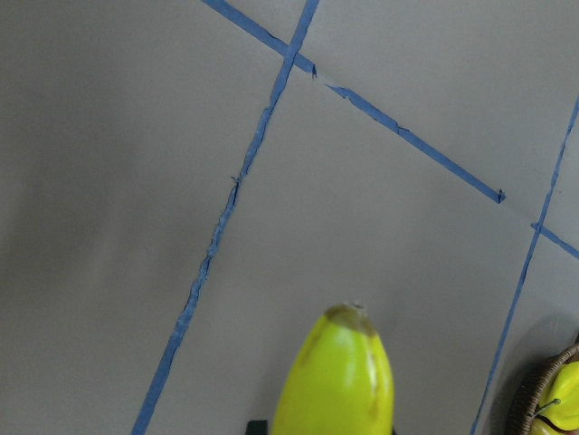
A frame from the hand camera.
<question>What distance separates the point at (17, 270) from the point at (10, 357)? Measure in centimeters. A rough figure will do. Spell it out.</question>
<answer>five centimetres</answer>
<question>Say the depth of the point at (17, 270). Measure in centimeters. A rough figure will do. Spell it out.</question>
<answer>twenty-six centimetres</answer>
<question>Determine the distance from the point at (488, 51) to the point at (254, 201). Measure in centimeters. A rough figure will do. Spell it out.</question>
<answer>thirty-one centimetres</answer>
